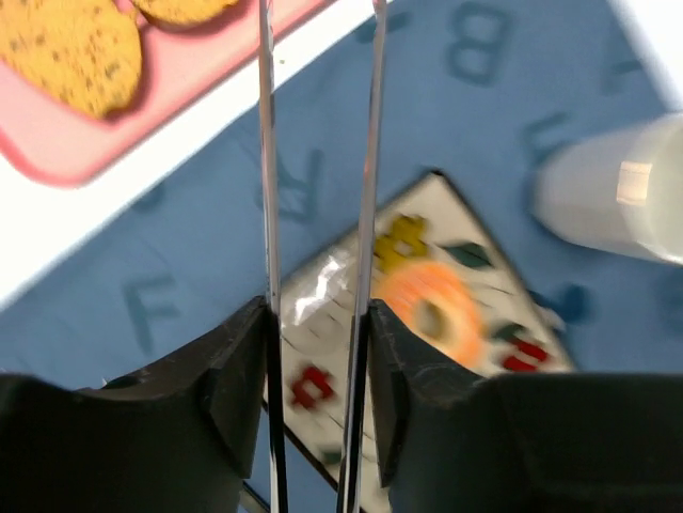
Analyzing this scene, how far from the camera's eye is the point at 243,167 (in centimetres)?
30.3

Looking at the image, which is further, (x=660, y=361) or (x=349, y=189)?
(x=660, y=361)

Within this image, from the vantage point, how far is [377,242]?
312 mm

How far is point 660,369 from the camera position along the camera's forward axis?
0.37 metres

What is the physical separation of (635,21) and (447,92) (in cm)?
16.1

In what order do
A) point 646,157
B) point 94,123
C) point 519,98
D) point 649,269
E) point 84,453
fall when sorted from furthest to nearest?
point 649,269 → point 519,98 → point 94,123 → point 646,157 → point 84,453

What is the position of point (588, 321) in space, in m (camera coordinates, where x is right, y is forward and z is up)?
(0.216, 0.351, -0.051)

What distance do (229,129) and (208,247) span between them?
3.39 inches

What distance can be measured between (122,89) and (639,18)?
38.6 cm

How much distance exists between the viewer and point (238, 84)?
0.30 metres

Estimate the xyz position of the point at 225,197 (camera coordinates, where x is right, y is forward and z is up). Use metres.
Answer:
(-0.078, 0.305, 0.046)

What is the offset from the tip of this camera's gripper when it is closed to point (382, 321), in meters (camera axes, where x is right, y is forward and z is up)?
(0.019, -0.032, 0.000)

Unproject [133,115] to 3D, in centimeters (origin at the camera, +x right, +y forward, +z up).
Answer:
(-13.9, 29.0, 10.1)

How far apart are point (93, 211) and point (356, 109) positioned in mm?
204

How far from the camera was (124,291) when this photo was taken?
1.003 feet

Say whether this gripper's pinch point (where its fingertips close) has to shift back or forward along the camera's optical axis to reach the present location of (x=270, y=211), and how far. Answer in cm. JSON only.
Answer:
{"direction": "forward", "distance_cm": 15.8}

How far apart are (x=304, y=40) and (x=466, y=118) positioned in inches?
5.24

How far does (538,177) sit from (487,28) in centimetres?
11.8

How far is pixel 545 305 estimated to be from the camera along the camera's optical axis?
34.5 centimetres

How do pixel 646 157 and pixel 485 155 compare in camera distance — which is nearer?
pixel 646 157

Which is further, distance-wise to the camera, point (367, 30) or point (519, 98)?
point (519, 98)

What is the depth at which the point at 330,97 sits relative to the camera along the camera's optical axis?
0.994 feet

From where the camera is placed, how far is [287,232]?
0.31 meters

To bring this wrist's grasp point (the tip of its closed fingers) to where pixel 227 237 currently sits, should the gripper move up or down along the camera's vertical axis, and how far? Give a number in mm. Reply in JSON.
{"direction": "up", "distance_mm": 34}

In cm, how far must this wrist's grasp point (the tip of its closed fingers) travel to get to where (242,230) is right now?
17.6

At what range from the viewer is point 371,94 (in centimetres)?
30.3

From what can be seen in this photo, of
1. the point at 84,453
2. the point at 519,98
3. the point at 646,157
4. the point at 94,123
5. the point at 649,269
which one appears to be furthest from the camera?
the point at 649,269
